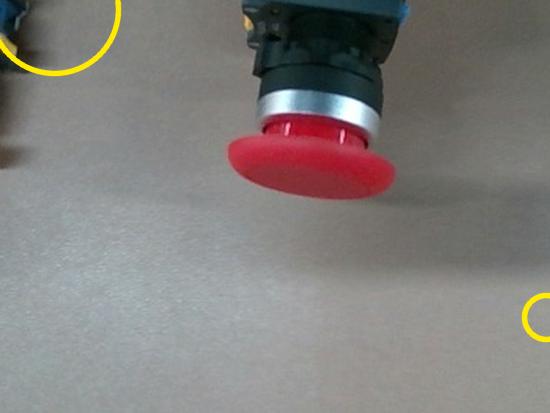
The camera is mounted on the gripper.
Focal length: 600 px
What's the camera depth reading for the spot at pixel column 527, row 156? It's about 20.5 centimeters away.
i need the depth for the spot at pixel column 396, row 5 It's 13.0 centimeters away.
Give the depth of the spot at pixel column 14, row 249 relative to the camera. Somewhere near 20.8 centimeters.
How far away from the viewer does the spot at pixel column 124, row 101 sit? Somewhere near 21.1 centimeters.
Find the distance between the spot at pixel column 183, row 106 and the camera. The depth is 21.0 centimeters.
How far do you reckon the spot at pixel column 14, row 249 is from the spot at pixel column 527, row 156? About 17.9 centimeters, straight-line.
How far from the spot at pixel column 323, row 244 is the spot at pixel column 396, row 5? 9.5 centimeters or so.
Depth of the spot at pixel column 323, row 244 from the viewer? It's roughly 20.5 centimeters from the lens.
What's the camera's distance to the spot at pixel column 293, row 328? Its depth is about 20.2 centimeters.
